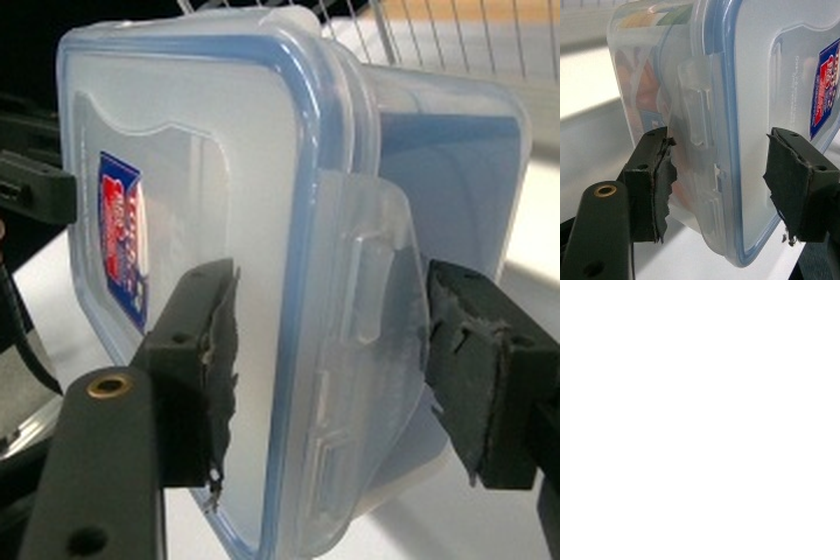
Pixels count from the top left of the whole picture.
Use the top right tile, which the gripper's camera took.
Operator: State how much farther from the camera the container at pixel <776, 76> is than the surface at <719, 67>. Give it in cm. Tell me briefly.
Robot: The container at pixel <776, 76> is farther by 3.6 cm.
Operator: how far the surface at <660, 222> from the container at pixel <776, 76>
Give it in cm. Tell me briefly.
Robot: roughly 8.4 cm
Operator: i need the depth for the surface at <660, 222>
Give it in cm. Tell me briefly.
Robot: Roughly 8.4 cm from the viewpoint.
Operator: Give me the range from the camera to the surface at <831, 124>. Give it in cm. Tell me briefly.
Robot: Maybe 22.5 cm.
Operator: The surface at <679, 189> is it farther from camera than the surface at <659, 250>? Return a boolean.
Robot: false
